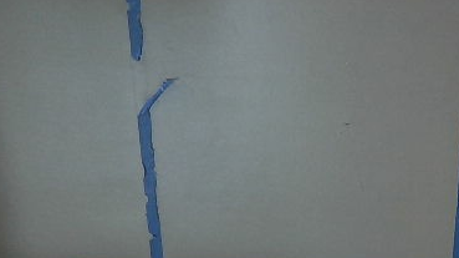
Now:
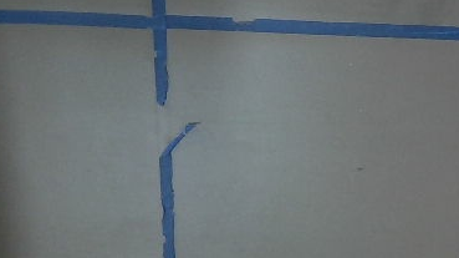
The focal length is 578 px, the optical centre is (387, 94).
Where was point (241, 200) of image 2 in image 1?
[225, 157]
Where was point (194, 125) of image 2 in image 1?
[172, 81]
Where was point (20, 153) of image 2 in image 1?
out of view
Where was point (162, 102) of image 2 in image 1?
[137, 57]
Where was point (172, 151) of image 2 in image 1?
[150, 108]
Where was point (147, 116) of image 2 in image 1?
[122, 72]
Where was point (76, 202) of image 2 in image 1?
[53, 163]
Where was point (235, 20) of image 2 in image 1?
out of view
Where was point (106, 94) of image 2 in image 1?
[77, 49]
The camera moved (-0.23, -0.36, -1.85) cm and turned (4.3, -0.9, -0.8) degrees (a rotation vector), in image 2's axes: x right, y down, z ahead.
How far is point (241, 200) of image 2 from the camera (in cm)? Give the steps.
Match in image 1: (225, 157)
Lens distortion: small
With the camera's turn undone = (225, 157) rotated by (-4.3, 0.9, 0.8) degrees = (232, 199)
Shift in x = 232 - 241 = -9 px, too small to triangulate
Estimated depth ≈ 45.2 cm
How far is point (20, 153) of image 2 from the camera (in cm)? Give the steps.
Match in image 1: out of view, so can't triangulate
Estimated depth ≈ 44.5 cm
